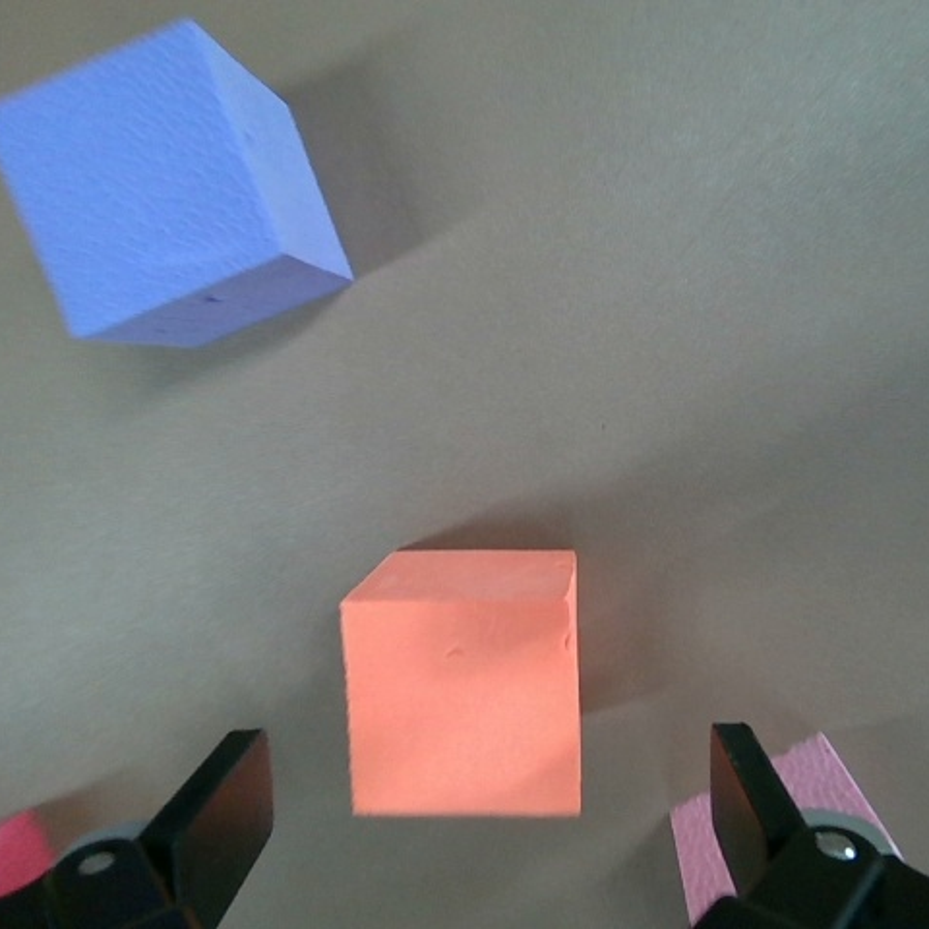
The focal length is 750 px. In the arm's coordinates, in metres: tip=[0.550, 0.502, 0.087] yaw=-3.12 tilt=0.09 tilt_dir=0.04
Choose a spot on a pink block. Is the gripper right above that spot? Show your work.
Pink block: pixel (8, 852)
Spot straight below the gripper: (507, 686)
Gap right in the image ≈ -0.184 m
Gap up in the image ≈ -0.086 m
Image right, in the arm's axes = (cos(yaw), sin(yaw)) = (cos(-3.12), sin(-3.12)) = (-1.000, -0.022)
Image up, in the arm's axes = (-sin(yaw), cos(yaw)) = (0.022, -1.000)
Move = gap right × image right + gap up × image up = -0.184 × (-1.000, -0.022) + (-0.086) × (0.022, -1.000) = (0.182, 0.090) m
New position = tip + move = (0.550, 0.502) + (0.182, 0.090) = (0.732, 0.592) m
Distance to move = √(0.182² + 0.090²) = 0.203 m
Lined up (within 0.02 m)? 0.203 ≥ 0.02, so no
